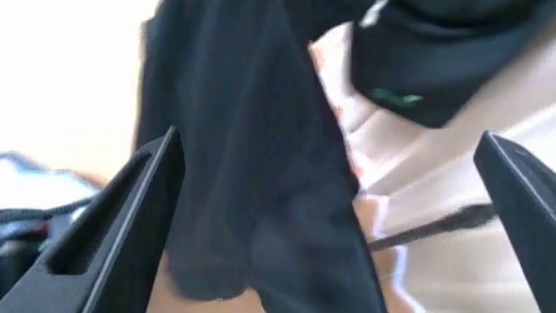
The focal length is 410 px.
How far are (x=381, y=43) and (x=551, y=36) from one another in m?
0.286

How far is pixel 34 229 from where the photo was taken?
2.987 ft

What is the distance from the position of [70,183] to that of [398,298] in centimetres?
100.7

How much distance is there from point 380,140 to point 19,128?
1.055 m

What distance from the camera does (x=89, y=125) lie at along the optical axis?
47.31 inches

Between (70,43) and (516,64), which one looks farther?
(70,43)

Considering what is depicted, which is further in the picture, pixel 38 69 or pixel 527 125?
pixel 38 69

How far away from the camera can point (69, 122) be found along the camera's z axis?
46.85 inches

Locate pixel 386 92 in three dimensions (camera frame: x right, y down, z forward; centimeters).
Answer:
(20.2, -12.1, 74.7)

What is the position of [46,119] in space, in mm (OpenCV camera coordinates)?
(-657, -105, 1176)

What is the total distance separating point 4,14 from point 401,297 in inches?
58.94

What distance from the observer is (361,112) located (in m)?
1.337

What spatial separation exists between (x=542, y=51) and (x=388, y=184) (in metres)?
0.704

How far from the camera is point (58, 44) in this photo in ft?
4.098

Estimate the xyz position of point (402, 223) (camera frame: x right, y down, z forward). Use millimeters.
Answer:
(408, 220, 1297)

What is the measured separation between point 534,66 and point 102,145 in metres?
1.098

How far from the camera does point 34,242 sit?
902mm

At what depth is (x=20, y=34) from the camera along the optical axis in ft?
4.030

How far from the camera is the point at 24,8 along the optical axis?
49.43 inches

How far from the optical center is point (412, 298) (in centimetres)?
127.4

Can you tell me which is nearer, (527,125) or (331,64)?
(527,125)
